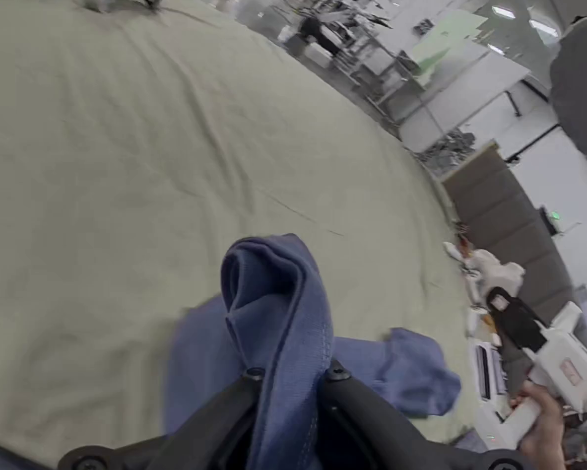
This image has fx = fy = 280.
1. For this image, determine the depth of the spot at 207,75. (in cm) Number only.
49.0
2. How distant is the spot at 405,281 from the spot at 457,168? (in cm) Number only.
106.4
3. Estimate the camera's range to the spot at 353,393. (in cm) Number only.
7.7
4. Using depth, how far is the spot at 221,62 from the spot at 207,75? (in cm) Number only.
9.8
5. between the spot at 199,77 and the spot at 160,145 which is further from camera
spot at 199,77
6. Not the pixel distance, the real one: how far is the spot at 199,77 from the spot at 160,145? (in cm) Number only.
23.3
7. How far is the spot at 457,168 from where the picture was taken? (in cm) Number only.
129.8
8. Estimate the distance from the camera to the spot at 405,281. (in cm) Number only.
56.4
